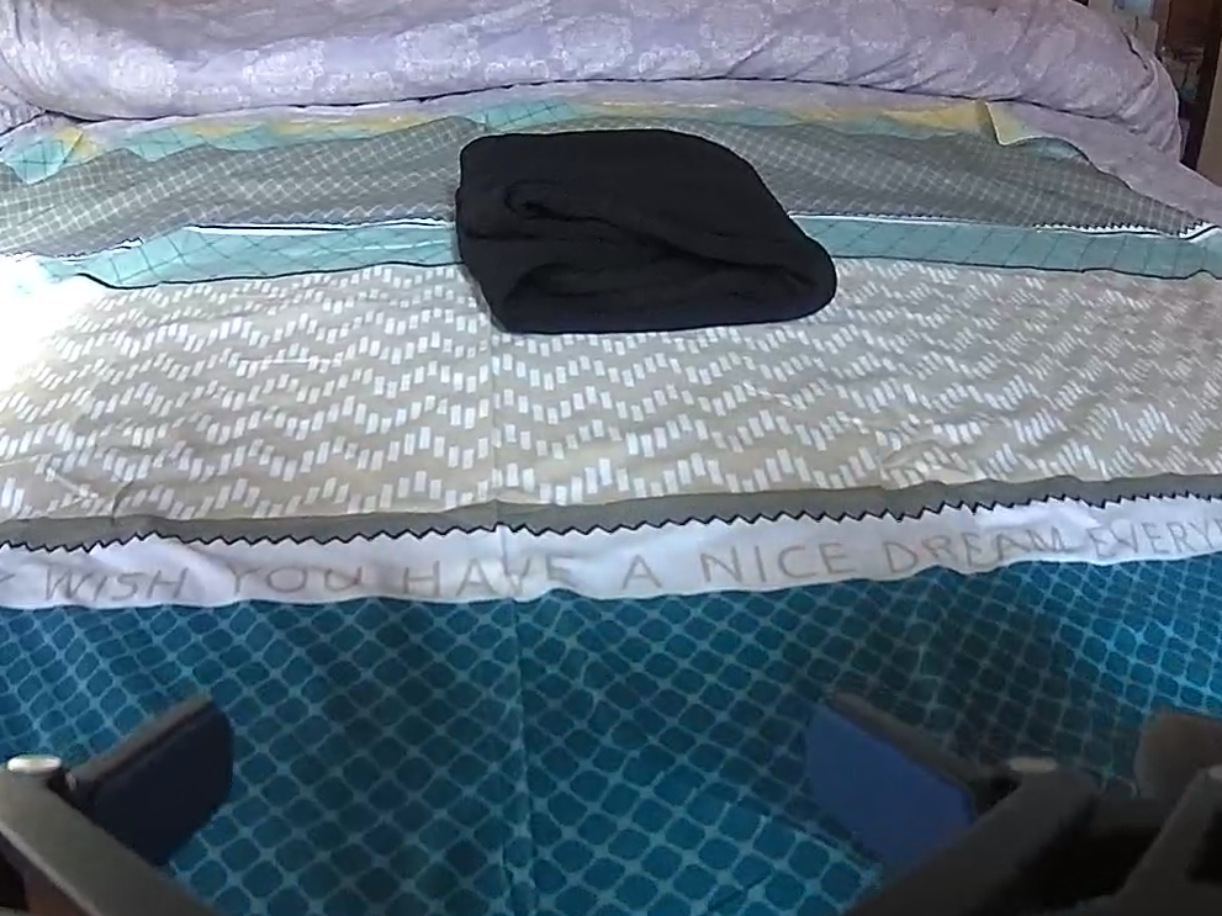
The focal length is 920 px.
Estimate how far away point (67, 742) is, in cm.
27.5
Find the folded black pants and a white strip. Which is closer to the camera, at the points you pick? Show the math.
Folded black pants: at (640, 252), depth ≈ 51.3 cm
White strip: at (634, 566), depth ≈ 35.0 cm
Comparison: 35.0 < 51.3
Closer to the camera: white strip
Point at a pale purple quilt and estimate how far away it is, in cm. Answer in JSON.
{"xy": [535, 30], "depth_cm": 105.0}
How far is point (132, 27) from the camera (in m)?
1.07
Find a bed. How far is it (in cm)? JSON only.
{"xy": [387, 387], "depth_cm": 46.7}
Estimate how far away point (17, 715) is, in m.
0.28
